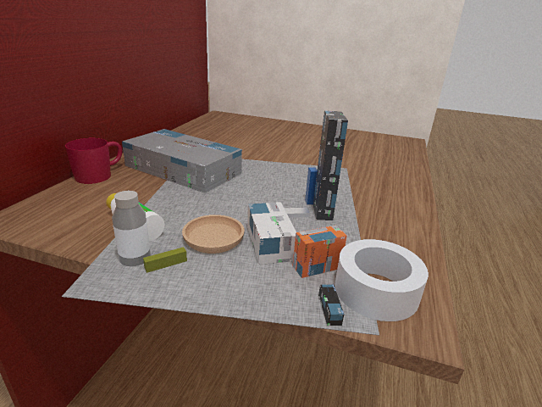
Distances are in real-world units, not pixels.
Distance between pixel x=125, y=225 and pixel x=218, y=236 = 15.7 cm
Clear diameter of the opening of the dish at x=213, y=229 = 9.2 cm
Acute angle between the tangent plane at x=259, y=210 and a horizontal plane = 0°
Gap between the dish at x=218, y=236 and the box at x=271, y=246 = 1.1 cm
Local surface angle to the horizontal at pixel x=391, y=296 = 88°
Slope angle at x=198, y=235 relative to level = 0°
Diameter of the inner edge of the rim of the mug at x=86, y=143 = 7.8 cm
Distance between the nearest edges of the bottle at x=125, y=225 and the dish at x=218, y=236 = 5.3 cm
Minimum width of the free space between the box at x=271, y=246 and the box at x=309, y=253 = 1.0 cm
